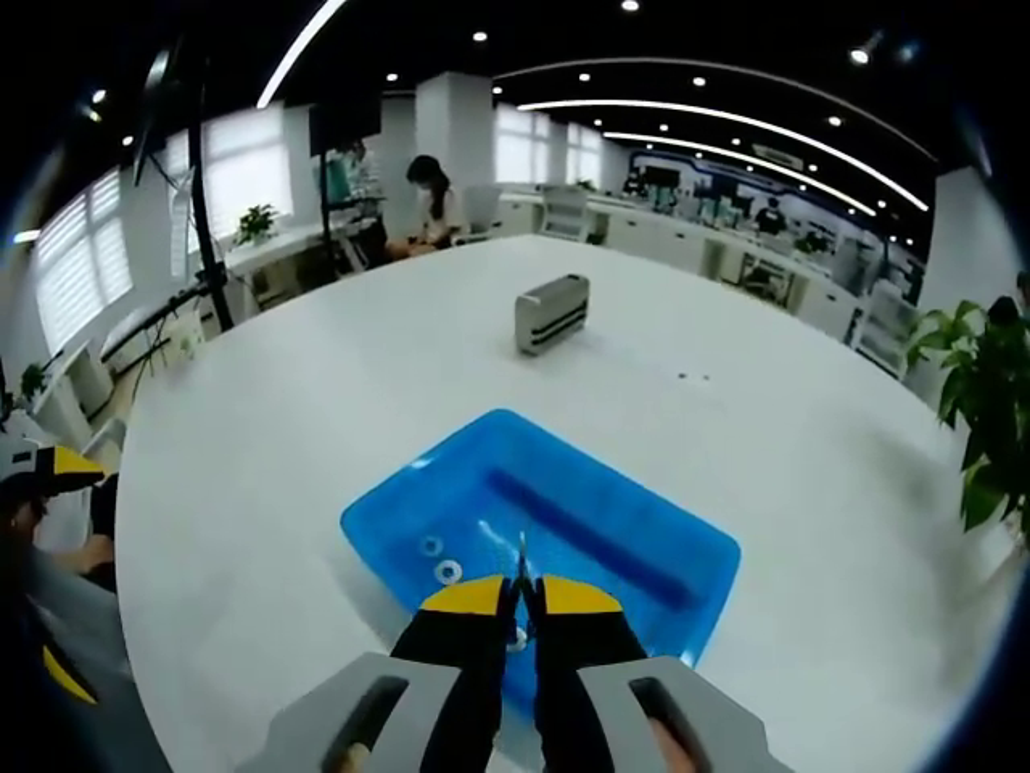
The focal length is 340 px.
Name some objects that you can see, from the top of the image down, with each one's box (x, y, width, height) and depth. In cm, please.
black monitor: [644, 166, 37, 22], 400.9 cm
black monitor: [711, 174, 28, 26], 355.0 cm
office chair: [539, 185, 50, 57], 248.5 cm
office chair: [452, 185, 49, 61], 197.6 cm
blue plastic tray: [341, 409, 399, 304], 21.8 cm
white ring washer: [420, 535, 24, 22], 19.0 cm
white ring washer: [435, 559, 27, 27], 17.8 cm

